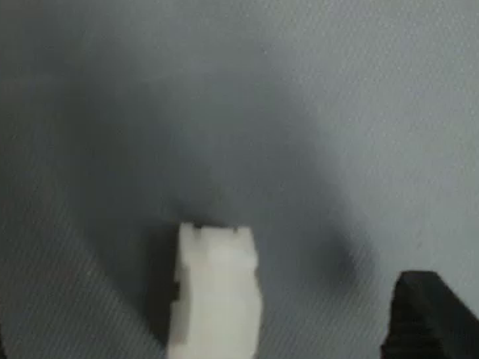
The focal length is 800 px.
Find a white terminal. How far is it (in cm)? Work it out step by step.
Pixel: (212, 328)
Opposite edges: (169, 328), (258, 337)
Apparent size = sqrt((258 - 169)**2 + (337 - 328)**2) = 89 px
True size ~ 1.2 cm
Depth = focal length * true size / apparent size = 800 * 1.2 / 89 = 10.8 cm
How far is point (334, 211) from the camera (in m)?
0.128
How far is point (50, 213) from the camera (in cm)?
12.8
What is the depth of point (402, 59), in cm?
12.2
